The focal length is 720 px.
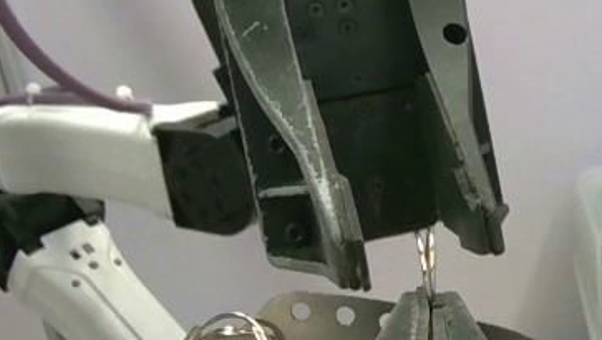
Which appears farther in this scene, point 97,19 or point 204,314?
point 204,314

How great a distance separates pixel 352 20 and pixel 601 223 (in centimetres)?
39.8

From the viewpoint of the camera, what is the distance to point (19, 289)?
548 millimetres

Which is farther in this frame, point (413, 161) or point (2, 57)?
point (2, 57)

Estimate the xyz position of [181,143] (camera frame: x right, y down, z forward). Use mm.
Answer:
(-59, -14, 388)

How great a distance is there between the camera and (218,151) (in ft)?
1.208

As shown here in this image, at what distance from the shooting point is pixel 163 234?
32.31 inches

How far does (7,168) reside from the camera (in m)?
0.510

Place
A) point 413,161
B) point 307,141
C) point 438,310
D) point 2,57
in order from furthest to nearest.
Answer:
point 2,57 → point 413,161 → point 307,141 → point 438,310

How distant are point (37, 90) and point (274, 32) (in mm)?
360

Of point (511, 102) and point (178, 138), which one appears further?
point (511, 102)

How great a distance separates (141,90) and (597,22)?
0.474m

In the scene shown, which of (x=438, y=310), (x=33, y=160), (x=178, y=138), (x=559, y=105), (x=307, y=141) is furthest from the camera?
(x=559, y=105)

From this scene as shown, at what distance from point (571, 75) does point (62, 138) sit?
1.553ft

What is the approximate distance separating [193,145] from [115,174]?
0.280 ft

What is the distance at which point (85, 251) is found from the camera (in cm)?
54.3

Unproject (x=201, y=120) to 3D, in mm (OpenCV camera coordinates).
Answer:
(-51, -27, 405)

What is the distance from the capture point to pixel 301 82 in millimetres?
218

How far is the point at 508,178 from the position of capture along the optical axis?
73.1 cm

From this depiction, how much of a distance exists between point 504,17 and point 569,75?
3.48 inches

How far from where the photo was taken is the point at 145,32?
2.543 feet

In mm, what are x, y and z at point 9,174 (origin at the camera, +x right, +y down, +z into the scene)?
(-186, 3, 513)

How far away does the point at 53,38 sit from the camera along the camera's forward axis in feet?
2.617
